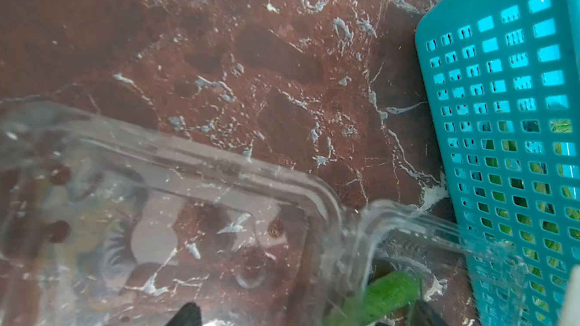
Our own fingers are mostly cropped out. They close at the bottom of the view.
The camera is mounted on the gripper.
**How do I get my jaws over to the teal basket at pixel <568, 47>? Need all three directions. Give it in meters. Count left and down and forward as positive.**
(-0.108, -0.068, 0.061)

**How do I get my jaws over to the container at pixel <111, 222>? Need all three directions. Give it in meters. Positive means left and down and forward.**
(0.083, -0.004, 0.037)

